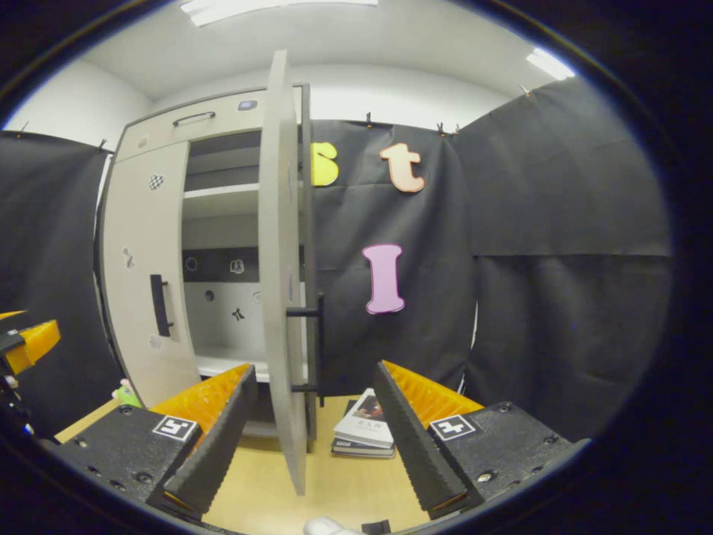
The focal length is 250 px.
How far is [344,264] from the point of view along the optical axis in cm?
91.8

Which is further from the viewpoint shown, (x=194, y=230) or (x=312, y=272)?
(x=194, y=230)

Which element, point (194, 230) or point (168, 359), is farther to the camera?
point (194, 230)

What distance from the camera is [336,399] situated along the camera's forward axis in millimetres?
841

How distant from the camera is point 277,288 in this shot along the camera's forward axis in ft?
0.527

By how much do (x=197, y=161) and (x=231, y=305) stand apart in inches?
20.09

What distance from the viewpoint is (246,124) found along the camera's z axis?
0.365 m

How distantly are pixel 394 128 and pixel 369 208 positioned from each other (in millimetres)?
509

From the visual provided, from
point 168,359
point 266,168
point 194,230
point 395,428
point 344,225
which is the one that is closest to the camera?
point 395,428

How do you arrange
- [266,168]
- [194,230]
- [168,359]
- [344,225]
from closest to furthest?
[266,168] → [168,359] → [194,230] → [344,225]

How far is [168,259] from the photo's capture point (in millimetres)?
350

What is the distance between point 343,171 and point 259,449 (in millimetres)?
1203

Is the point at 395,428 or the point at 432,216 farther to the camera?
the point at 432,216

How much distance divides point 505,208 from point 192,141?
1040 mm

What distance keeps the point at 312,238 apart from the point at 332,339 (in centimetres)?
64.7

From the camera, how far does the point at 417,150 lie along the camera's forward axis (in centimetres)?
97.3

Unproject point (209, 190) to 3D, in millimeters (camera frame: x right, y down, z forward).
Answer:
(-266, -167, 364)

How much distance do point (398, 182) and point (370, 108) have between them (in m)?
0.501

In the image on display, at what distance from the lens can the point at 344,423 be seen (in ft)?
1.637

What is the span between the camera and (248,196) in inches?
16.67

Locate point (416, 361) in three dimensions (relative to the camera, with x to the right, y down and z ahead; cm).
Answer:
(28.2, 46.2, 97.0)

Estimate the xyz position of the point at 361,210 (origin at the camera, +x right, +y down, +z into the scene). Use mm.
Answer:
(25, -255, 925)

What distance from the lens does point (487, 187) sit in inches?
34.19
